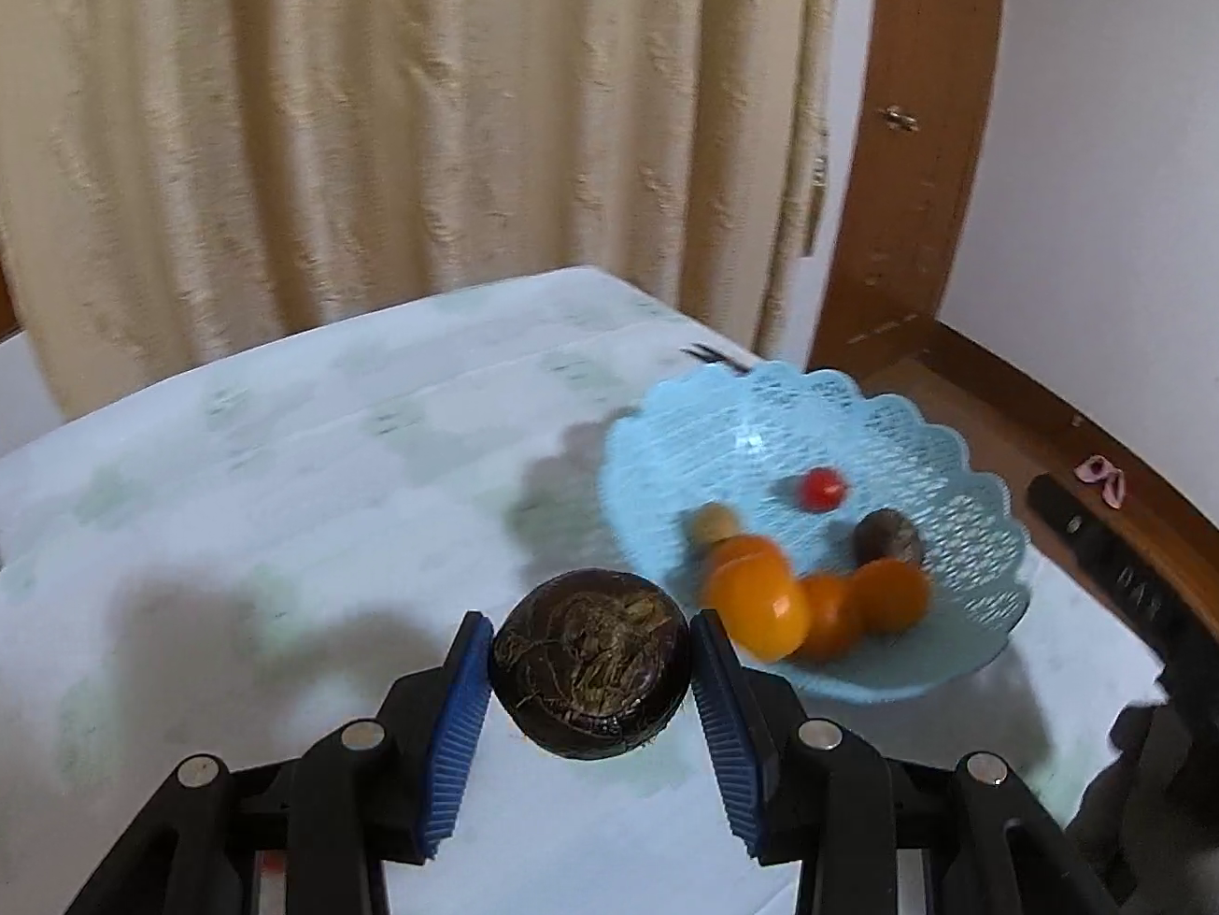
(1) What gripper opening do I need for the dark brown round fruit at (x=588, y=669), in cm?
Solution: 3.9 cm
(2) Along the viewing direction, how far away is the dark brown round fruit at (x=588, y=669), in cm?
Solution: 10.1 cm
